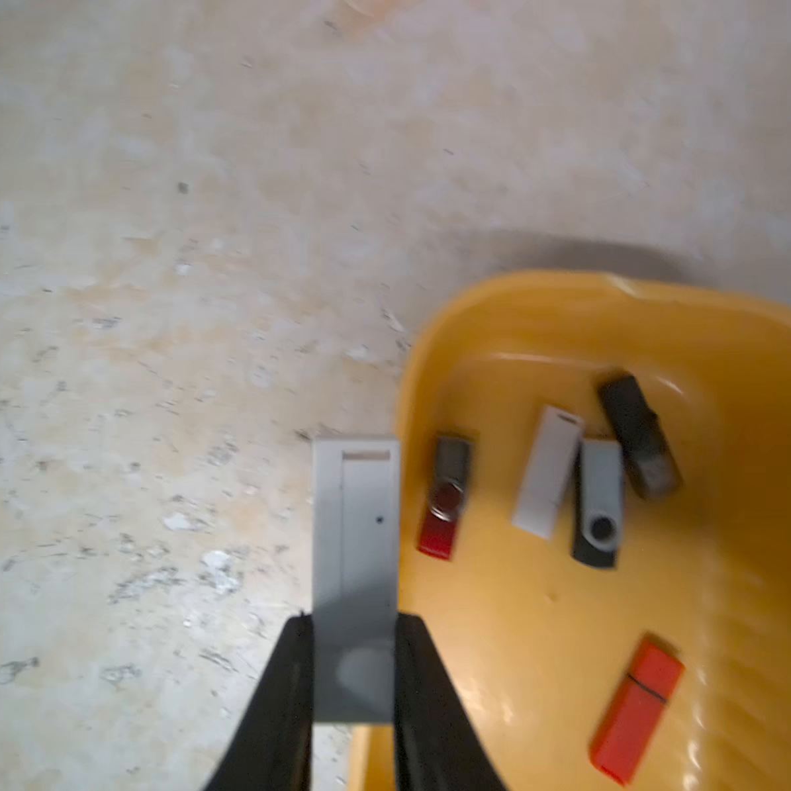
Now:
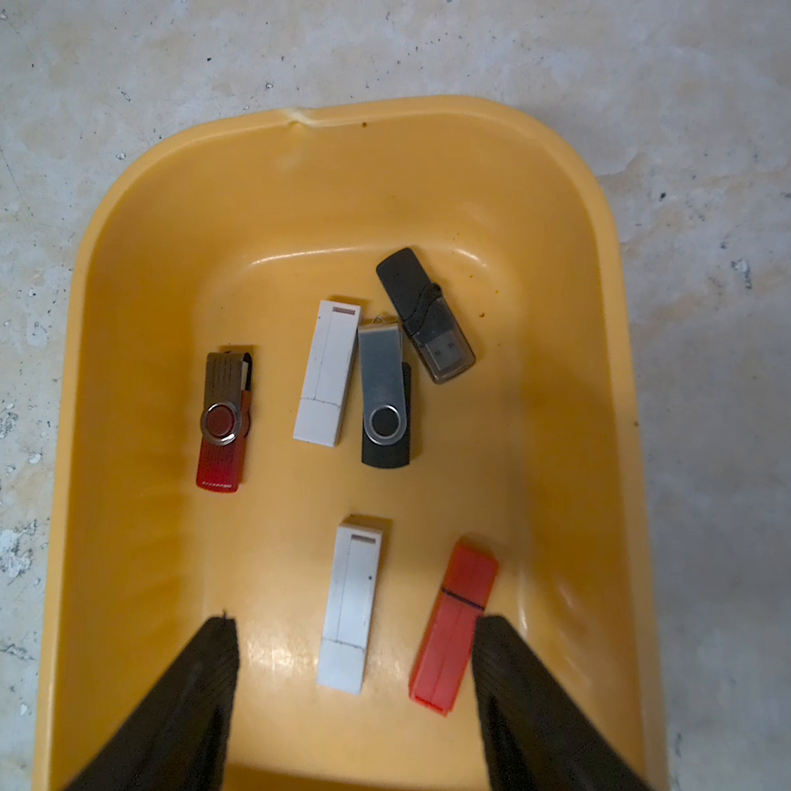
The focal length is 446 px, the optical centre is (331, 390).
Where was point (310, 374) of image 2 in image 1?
[532, 470]
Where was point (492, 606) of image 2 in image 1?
[673, 702]
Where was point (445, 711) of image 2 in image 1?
[623, 782]
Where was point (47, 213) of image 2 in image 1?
[279, 265]
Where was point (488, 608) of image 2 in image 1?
[670, 703]
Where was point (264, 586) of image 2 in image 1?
[463, 647]
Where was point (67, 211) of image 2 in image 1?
[300, 267]
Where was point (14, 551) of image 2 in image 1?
[224, 570]
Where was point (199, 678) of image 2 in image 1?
on the gripper
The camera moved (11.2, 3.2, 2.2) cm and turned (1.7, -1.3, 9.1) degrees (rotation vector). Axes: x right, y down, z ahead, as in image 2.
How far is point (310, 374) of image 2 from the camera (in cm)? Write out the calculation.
In image 1: (532, 470)
Lens distortion: small
Without the rotation = (532, 470) rotated by (-1.7, 1.3, -9.1) degrees = (557, 450)
Shift in x = 557 - 310 = 247 px
Pixels from centre = 557 - 331 = 226 px
Depth = (focal length × move right - pixels from centre × move ahead) / shift = (446 × 11.2 - 226 × 2.2) / 247 = (4995.2 - 497.2) / 247 = 4498 / 247 = 18.2 cm
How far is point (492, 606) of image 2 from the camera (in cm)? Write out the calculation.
In image 1: (673, 702)
Lens distortion: small, but non-square pixels can throw off triangulation
Depth by eye ≈ 16.9 cm
